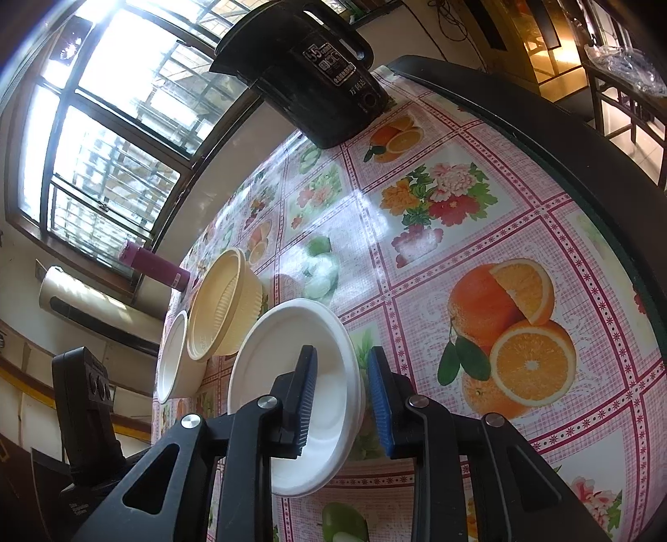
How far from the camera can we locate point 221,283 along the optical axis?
342 millimetres

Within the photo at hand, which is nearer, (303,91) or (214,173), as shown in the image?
(303,91)

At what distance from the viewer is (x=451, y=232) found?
0.167 meters

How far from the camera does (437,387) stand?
13.2 cm

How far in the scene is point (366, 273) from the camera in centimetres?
20.6

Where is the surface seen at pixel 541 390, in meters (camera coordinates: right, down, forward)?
(0.101, 0.052, 0.092)

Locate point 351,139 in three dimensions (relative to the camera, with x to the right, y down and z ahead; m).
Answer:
(0.016, -0.213, 0.329)

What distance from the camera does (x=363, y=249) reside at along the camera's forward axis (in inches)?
8.63

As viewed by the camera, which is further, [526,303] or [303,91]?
[303,91]

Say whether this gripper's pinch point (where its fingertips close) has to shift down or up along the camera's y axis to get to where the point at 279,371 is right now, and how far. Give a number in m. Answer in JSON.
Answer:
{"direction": "down", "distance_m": 0.030}

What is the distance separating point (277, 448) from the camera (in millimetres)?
67

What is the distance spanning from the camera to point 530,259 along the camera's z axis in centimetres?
12.1

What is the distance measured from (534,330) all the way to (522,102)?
17.2 cm

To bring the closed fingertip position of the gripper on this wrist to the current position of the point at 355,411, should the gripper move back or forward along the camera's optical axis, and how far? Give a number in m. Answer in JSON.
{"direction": "back", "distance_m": 0.022}

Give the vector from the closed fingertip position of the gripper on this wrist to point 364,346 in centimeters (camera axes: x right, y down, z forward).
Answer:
(1.6, 0.6, 4.9)

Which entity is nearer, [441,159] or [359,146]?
[441,159]

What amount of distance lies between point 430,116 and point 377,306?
0.744 feet

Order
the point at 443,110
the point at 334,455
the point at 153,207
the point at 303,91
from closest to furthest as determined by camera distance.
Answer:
the point at 334,455 < the point at 443,110 < the point at 303,91 < the point at 153,207

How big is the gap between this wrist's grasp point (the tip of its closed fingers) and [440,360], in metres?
0.059

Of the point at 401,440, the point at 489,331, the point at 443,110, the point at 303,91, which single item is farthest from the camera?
the point at 303,91

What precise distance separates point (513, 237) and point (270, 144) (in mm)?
1236

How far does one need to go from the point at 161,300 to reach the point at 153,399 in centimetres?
165.4

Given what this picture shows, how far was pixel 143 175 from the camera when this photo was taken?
1.132 meters

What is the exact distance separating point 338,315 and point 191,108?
57.89 inches

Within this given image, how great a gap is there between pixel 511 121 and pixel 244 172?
1294 millimetres

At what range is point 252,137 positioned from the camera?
103.2 cm

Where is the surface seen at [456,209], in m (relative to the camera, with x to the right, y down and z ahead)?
(0.086, -0.057, 0.171)
